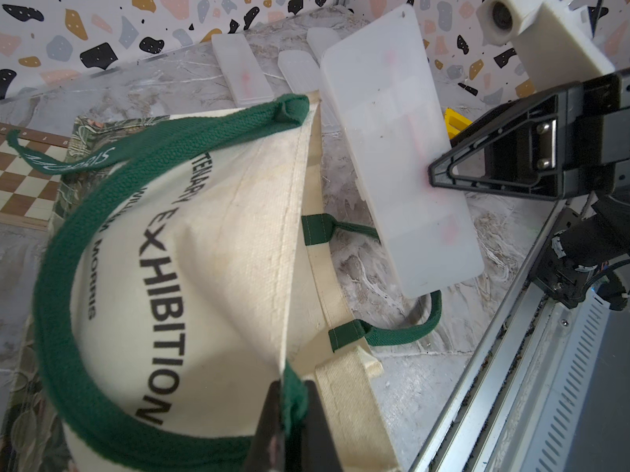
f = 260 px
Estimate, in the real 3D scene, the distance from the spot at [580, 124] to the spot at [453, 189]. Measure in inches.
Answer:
approximately 2.9 in
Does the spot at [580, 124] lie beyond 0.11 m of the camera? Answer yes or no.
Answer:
yes
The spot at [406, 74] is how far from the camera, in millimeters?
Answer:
approximately 203 mm
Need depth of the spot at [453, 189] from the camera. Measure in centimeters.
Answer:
approximately 21.7 cm
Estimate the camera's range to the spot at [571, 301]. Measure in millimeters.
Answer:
approximately 427 mm
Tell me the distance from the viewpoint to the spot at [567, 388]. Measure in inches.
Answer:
approximately 14.5 in
